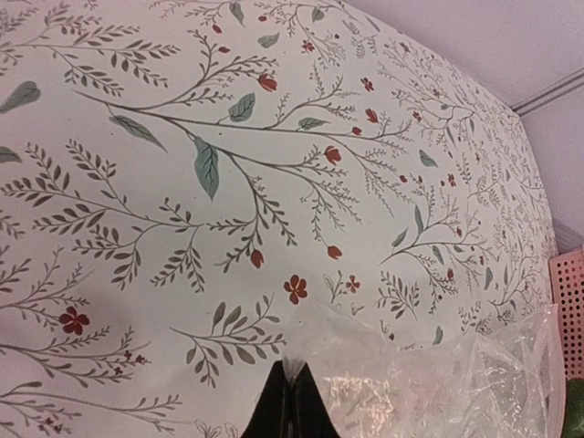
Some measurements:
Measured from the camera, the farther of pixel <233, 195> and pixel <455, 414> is pixel <455, 414>.
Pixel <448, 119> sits 36 centimetres from the camera.
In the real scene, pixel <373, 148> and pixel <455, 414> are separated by 27 centimetres, point to point.
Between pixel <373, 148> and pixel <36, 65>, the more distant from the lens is pixel <373, 148>.
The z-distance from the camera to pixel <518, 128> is 57 centimetres.
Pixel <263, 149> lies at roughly 20 centimetres from the camera.
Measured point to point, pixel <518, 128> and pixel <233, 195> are 71 centimetres apart.
